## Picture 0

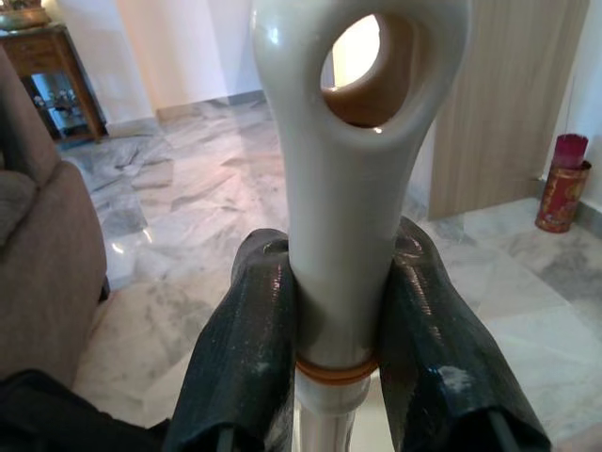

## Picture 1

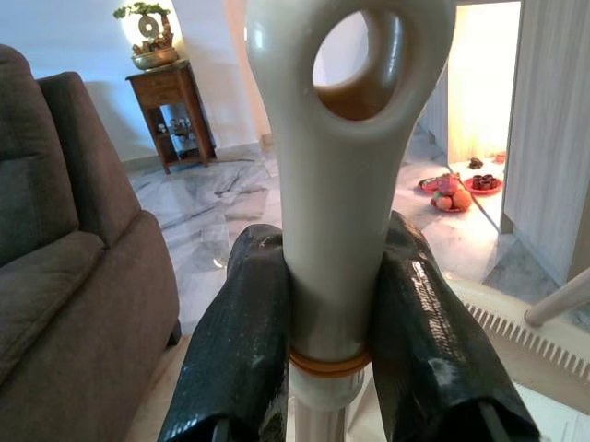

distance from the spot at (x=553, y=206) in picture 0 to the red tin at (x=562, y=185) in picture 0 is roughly 3.0 inches
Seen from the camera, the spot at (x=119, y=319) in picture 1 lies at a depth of 33.5 inches.
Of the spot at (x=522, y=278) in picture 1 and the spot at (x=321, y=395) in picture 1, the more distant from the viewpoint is the spot at (x=522, y=278) in picture 1.
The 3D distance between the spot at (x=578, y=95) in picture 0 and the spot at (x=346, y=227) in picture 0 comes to 56.7 inches.
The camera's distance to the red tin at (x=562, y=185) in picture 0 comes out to 45.7 inches.
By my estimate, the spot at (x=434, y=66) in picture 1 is 2.7 inches from the camera.
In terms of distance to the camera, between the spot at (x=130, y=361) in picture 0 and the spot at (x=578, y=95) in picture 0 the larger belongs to the spot at (x=578, y=95) in picture 0.
